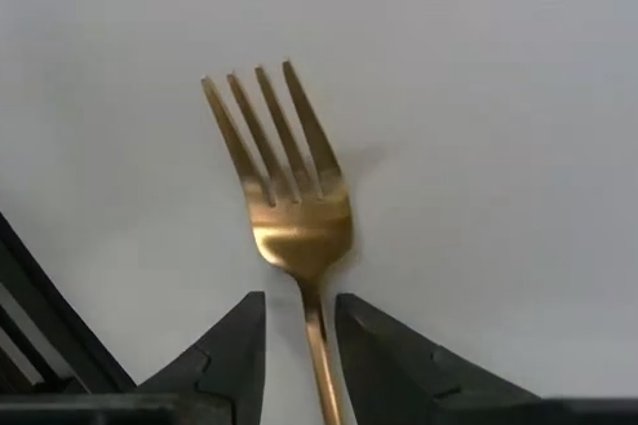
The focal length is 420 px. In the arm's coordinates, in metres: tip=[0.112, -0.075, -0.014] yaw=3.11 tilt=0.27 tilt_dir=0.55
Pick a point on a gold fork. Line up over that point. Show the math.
Gold fork: pixel (301, 217)
Spot straight below the gripper: (304, 309)
Error right in the image ≈ -0.001 m
Error up in the image ≈ 0.029 m
Image right, in the arm's axes = (cos(yaw), sin(yaw)) = (cos(3.11), sin(3.11)) = (-1.000, 0.032)
Image up, in the arm's axes = (-sin(yaw), cos(yaw)) = (-0.032, -1.000)
Move = error right · image right + error up · image up = -0.001 · (-1.000, 0.032) + 0.029 · (-0.032, -1.000) = (0.000, -0.029) m
Target = tip + move = (0.112, -0.075) + (0.000, -0.029) = (0.112, -0.104) m
Distance to move = √(0.000² + (-0.029)²) = 0.029 m
Lined up to begin with (within 0.02 m)? 0.029 ≥ 0.02, so no
